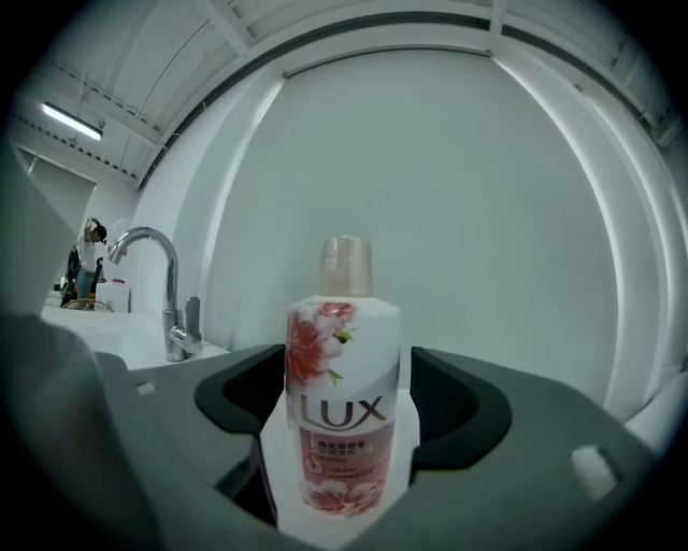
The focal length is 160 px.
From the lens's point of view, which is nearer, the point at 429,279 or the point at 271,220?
the point at 429,279

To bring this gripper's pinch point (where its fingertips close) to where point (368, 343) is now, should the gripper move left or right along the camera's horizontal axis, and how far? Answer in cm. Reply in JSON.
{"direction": "right", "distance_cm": 1.9}

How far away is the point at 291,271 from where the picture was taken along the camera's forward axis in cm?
40.7

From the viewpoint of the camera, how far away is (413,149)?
14.83 inches

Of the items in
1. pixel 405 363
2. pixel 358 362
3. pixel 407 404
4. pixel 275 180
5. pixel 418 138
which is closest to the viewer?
pixel 358 362

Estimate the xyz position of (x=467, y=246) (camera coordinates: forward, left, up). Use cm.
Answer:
(30.0, -26.5, 4.6)

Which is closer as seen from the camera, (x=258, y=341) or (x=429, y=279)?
(x=429, y=279)

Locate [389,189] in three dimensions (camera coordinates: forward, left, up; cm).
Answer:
(37.4, -11.4, 19.5)

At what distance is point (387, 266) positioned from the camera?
13.49 inches

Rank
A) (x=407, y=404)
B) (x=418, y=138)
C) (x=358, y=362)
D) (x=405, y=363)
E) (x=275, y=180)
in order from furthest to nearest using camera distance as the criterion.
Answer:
(x=275, y=180) > (x=418, y=138) > (x=405, y=363) > (x=407, y=404) > (x=358, y=362)

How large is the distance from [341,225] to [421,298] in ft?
0.818

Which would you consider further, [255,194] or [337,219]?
[255,194]

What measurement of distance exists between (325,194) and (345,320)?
1.391 ft

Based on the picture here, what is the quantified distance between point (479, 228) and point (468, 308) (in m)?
0.179

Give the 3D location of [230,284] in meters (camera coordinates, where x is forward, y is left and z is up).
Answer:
(0.468, 0.370, -0.054)

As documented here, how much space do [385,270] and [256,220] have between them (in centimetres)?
43.4

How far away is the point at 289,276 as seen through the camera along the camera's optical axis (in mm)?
407

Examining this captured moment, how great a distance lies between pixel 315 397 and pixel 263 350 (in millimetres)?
36

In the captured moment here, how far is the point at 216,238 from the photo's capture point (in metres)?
0.541

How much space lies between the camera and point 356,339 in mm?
70

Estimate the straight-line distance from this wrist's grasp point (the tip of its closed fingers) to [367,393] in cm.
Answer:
4.5

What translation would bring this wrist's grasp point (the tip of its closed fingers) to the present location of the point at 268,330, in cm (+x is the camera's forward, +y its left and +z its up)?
(28.8, 19.4, -11.4)

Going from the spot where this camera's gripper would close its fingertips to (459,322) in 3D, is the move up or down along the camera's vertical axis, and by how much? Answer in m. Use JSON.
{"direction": "down", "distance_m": 0.056}

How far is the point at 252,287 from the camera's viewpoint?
1.435ft

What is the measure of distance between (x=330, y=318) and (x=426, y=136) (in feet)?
1.873

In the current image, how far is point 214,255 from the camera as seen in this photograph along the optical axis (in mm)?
525

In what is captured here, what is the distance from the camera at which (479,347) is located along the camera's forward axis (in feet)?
0.837
